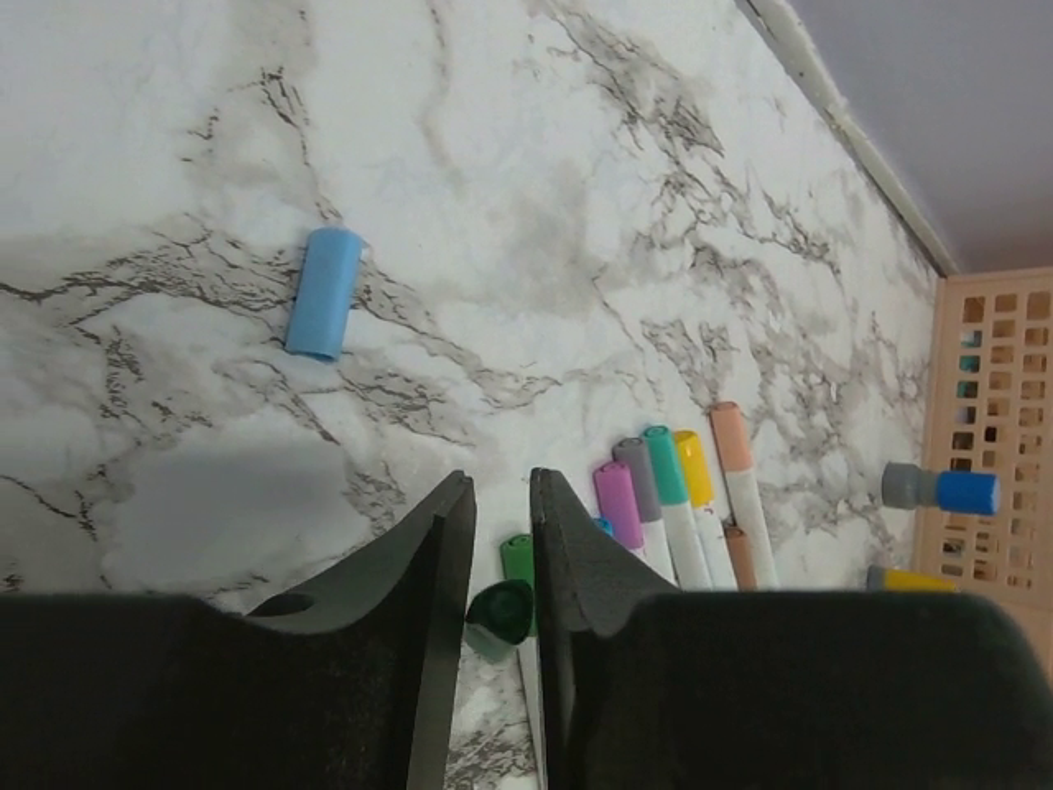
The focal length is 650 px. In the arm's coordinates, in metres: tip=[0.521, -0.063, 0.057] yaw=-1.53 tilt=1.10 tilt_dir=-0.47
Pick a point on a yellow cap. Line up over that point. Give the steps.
Yellow cap: pixel (688, 445)
Where the gripper would land: (408, 473)
Offset right in the image ≈ 0.122 m
Offset up in the image ≈ 0.004 m
Image right, in the arm's axes = (cos(yaw), sin(yaw)) = (cos(-1.53), sin(-1.53)) = (0.041, -0.999)
Image up, in the arm's axes = (-sin(yaw), cos(yaw)) = (0.999, 0.041)
Move = offset right × image right + offset up × image up = 0.122 × (0.041, -0.999) + 0.004 × (0.999, 0.041) = (0.009, -0.122) m
Goal = tip + move = (0.521, -0.063) + (0.009, -0.122) = (0.530, -0.185) m
Length of the move = √(0.009² + (-0.122)²) = 0.122 m
Lined up before moving (within 0.02 m)? 0.122 ≥ 0.02, so no
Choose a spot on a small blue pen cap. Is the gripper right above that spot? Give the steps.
Small blue pen cap: pixel (334, 247)
Where the gripper would land: (408, 473)
Offset right in the image ≈ -0.028 m
Offset up in the image ≈ 0.055 m
Image right, in the arm's axes = (cos(yaw), sin(yaw)) = (cos(-1.53), sin(-1.53)) = (0.041, -0.999)
Image up, in the arm's axes = (-sin(yaw), cos(yaw)) = (0.999, 0.041)
Move = offset right × image right + offset up × image up = -0.028 × (0.041, -0.999) + 0.055 × (0.999, 0.041) = (0.054, 0.030) m
Goal = tip + move = (0.521, -0.063) + (0.054, 0.030) = (0.575, -0.033) m
Length of the move = √(0.054² + 0.030²) = 0.062 m
Lined up (within 0.02 m)? 0.062 ≥ 0.02, so no
